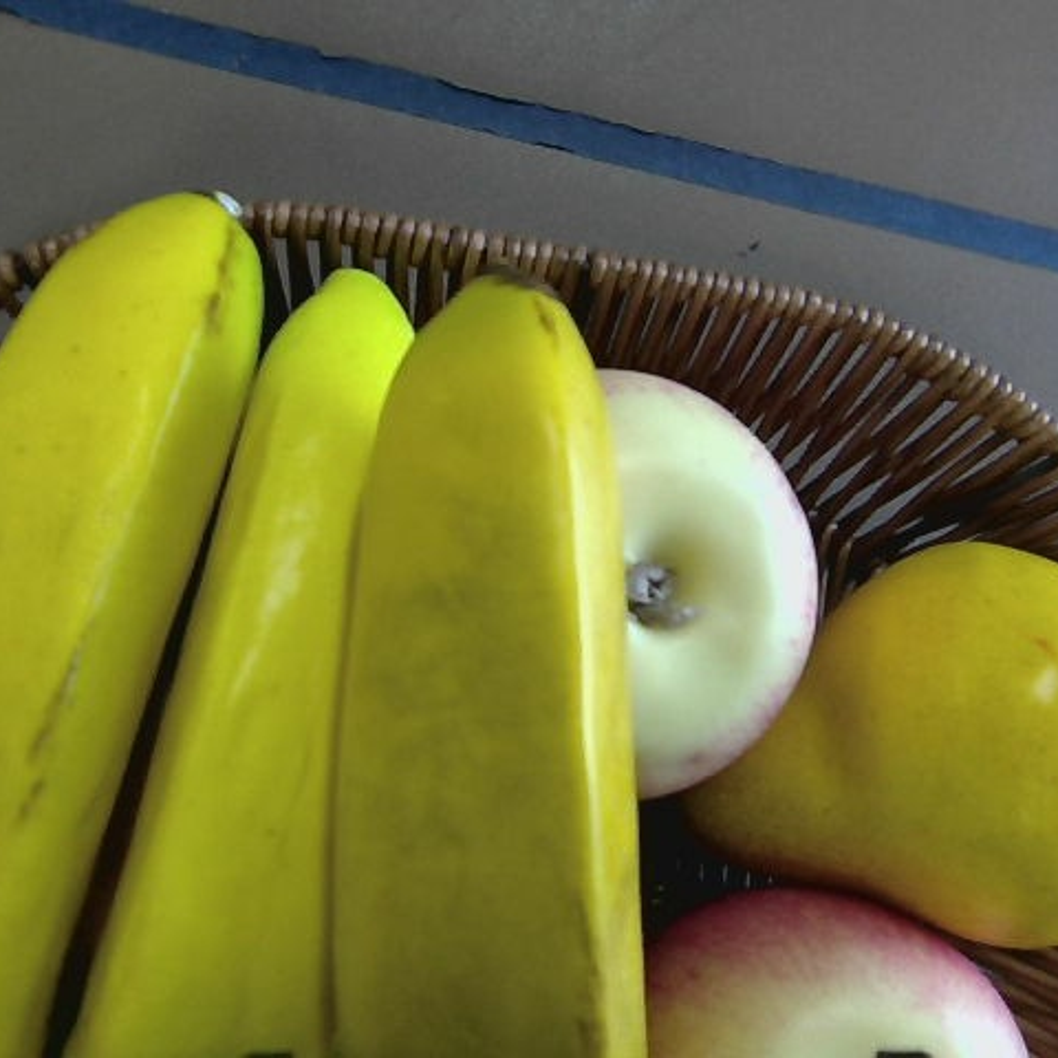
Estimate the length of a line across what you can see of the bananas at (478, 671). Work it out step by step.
Real size ≈ 3.9 cm
Edge pixels: (339, 677), (624, 665)
Apparent size = √((624 - 339)² + (677 - 665)²) = 285 px
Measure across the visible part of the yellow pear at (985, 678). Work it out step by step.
Real size ≈ 7.1 cm
Edge pixels: (906, 909), (1028, 554)
Apparent size = √((1028 - 906)² + (909 - 554)²) = 375 px
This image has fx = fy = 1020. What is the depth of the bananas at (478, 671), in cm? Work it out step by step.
Depth = focal length · real size / apparent size = 1020 · 3.9 / 285 = 14.0 cm
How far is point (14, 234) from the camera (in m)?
0.235
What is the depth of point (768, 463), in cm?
17.7
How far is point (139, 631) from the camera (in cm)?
14.9
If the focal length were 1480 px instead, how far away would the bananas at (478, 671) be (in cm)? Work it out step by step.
Depth = focal length · real size / apparent size = 1480 · 3.9 / 285 = 20.3 cm
